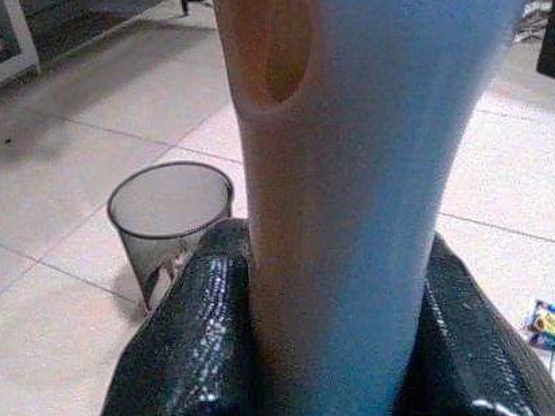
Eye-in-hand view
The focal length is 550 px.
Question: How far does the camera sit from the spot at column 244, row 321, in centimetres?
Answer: 6.3 cm

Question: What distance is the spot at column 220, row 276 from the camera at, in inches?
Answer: 2.7 in

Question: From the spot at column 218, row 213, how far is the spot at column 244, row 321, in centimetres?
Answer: 93.2 cm

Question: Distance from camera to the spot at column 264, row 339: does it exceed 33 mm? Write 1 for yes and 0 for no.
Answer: 1

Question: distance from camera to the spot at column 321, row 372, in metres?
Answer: 0.061 m

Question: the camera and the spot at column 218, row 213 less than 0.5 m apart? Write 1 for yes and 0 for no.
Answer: 0

